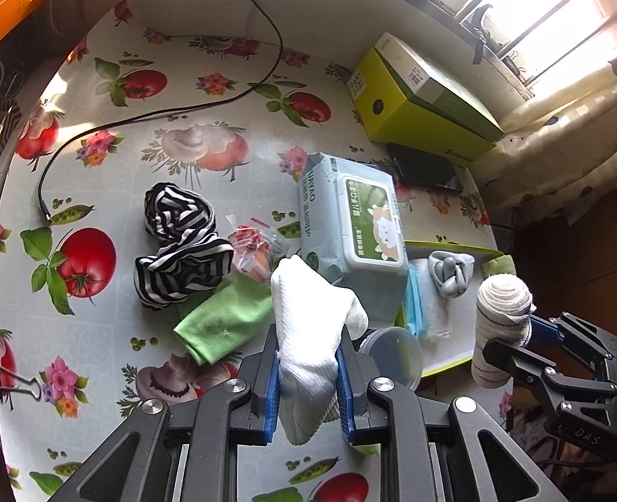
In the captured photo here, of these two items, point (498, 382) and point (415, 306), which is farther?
point (415, 306)

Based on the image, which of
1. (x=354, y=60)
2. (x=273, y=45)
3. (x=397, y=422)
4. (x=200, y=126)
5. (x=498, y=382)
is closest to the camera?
(x=397, y=422)

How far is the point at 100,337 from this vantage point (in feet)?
0.586

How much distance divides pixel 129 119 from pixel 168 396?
0.304 metres

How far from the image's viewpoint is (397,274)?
0.797 feet

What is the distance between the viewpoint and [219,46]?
34.7 centimetres

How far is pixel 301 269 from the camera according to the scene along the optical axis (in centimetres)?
11.5

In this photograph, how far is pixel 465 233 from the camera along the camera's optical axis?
42.0cm

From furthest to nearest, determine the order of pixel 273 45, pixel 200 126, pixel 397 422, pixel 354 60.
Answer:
1. pixel 354 60
2. pixel 273 45
3. pixel 200 126
4. pixel 397 422

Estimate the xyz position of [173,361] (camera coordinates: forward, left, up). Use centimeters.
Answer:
(20.0, 11.6, -9.4)

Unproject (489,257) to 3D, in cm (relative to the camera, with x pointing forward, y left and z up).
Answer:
(39.8, -31.5, -0.8)

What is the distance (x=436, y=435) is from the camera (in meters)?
0.058

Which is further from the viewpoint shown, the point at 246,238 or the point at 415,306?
the point at 415,306

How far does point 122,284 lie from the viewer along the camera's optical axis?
0.202m

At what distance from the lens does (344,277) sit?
0.226m

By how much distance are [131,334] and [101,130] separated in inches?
9.42

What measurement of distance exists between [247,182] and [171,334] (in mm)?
174

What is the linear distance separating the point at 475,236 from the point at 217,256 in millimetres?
443

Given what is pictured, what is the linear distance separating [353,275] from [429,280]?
0.443 ft

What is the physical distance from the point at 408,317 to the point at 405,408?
216 mm

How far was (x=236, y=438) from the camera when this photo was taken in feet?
0.202

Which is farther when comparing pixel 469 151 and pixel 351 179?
pixel 469 151

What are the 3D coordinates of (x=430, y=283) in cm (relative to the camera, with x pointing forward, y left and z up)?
(30.5, -14.8, -3.8)
